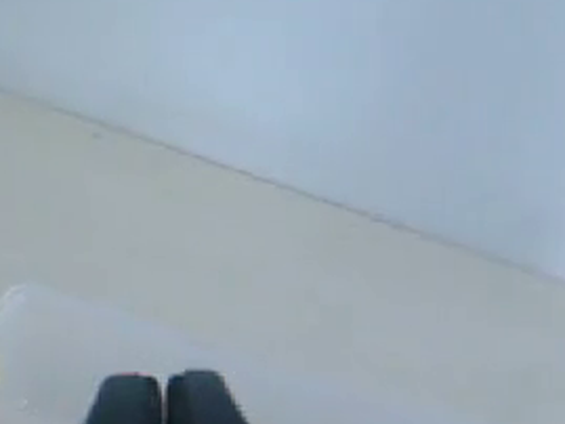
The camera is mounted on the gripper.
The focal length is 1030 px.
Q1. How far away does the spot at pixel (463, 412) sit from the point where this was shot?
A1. 47.1cm

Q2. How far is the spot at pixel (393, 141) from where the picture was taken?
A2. 52.2cm

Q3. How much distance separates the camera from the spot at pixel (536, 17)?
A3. 45.2cm

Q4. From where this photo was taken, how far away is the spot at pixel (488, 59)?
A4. 47.4cm

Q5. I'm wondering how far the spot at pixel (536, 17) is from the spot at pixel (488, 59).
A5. 3.0cm

